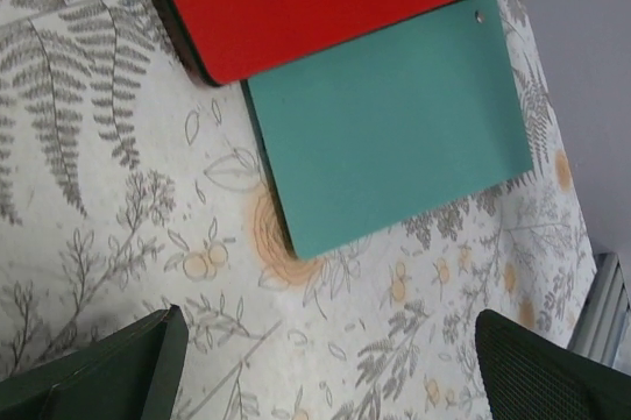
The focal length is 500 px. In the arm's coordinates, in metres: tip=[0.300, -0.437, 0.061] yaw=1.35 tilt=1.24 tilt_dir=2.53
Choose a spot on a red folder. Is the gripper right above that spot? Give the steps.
Red folder: at (254, 16)
Where the gripper would land: (229, 320)
Gap right in the image ≈ -0.004 m
Gap up in the image ≈ 0.115 m
Image right, in the arm's axes = (cos(yaw), sin(yaw)) = (cos(1.35), sin(1.35)) = (0.219, 0.976)
Image up, in the arm's axes = (-sin(yaw), cos(yaw)) = (-0.976, 0.219)
Move = gap right × image right + gap up × image up = -0.004 × (0.219, 0.976) + 0.115 × (-0.976, 0.219) = (-0.113, 0.021) m
Target = tip + move = (0.300, -0.437) + (-0.113, 0.021) = (0.187, -0.416) m
Distance to move = √((-0.113)² + 0.021²) = 0.115 m
Lined up (within 0.02 m)? 0.115 ≥ 0.02, so no
